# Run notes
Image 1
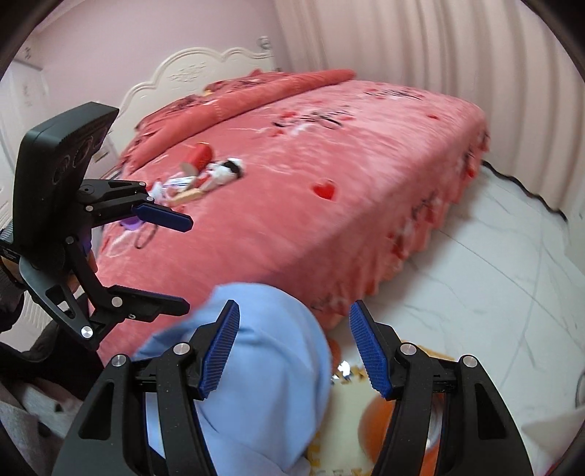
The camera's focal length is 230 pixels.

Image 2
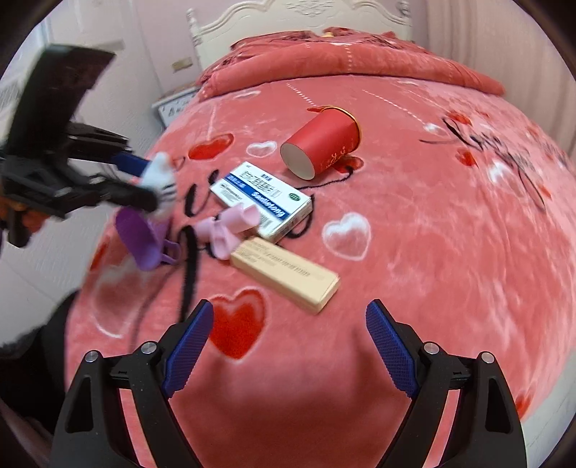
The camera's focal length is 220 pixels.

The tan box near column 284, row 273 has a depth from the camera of 0.17 meters.
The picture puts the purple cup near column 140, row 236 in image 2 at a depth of 0.20 meters.
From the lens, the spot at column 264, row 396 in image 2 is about 0.12 meters away.
